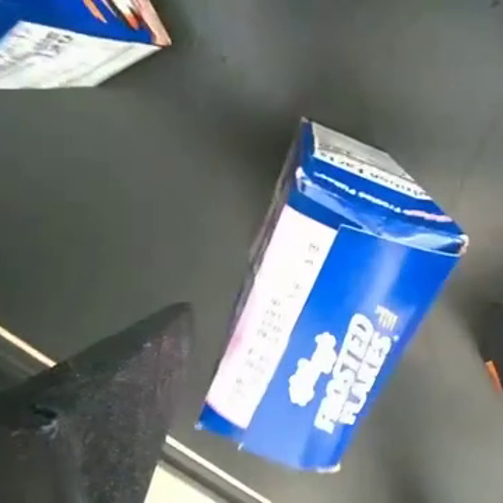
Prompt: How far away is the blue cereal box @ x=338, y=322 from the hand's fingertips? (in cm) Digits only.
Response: 0.9

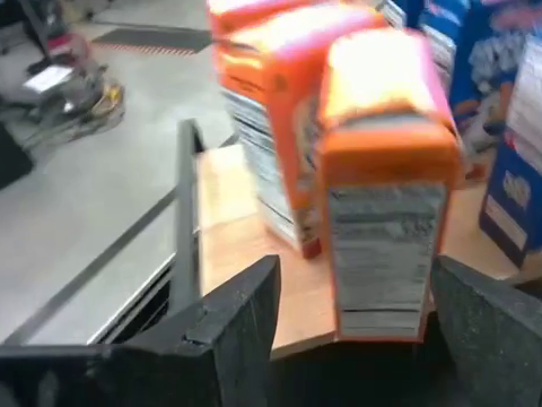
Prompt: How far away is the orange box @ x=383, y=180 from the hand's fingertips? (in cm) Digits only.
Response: 2.8

